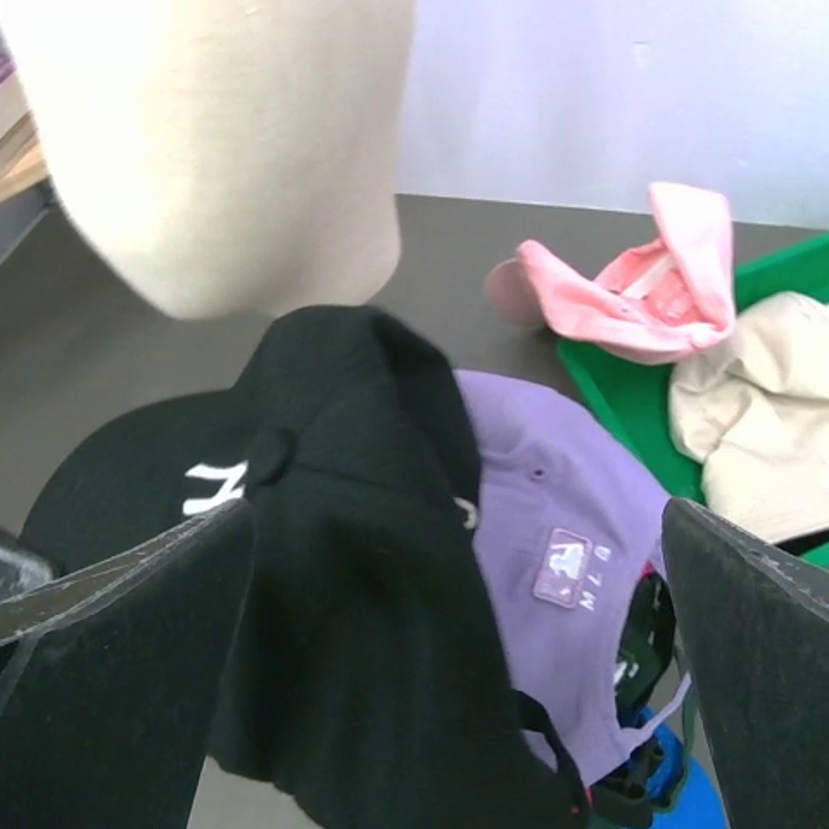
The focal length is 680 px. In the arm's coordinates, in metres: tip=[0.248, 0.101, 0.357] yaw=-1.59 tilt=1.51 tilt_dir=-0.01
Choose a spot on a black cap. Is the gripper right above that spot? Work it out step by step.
Black cap: at (368, 700)
Where the gripper would land: (533, 777)
Offset right in the image ≈ -0.034 m
Offset up in the image ≈ -0.023 m (measured parallel to the ground, though from here the point appears above the landing spot)
Image right, in the arm's axes = (cos(yaw), sin(yaw)) = (cos(-1.59), sin(-1.59)) = (-0.019, -1.000)
Image up, in the arm's axes = (-sin(yaw), cos(yaw)) = (1.000, -0.019)
Move = offset right · image right + offset up · image up = -0.034 · (-0.019, -1.000) + (-0.023) · (1.000, -0.019) = (-0.022, 0.034) m
Goal = tip + move = (0.248, 0.101) + (-0.022, 0.034) = (0.226, 0.135) m
Distance to move = √((-0.022)² + 0.034²) = 0.040 m
Lined up (within 0.02 m)? 0.040 ≥ 0.02, so no
